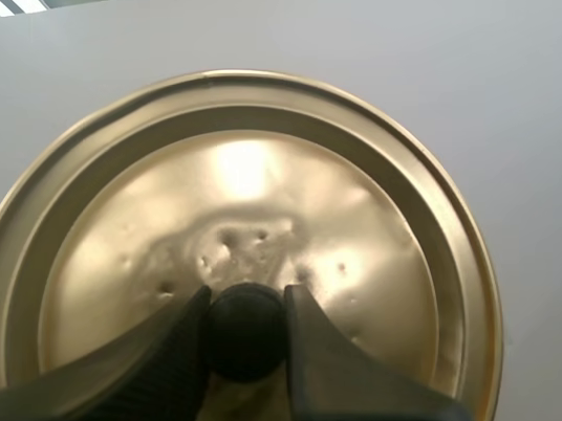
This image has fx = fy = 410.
farthest of the surface at 86,23 and the surface at 522,123 ... the surface at 522,123
estimated depth of the surface at 84,56 ... 0.316 m
line length the surface at 84,56 to the surface at 125,26 ... 0.039 m
the surface at 528,325 range from camera ... 0.467 m
closest to lens, the surface at 505,73 or the surface at 125,26 ... the surface at 125,26
the surface at 506,386 depth estimate ... 0.469 m
d(the surface at 86,23, the surface at 522,123) ... 0.453 m
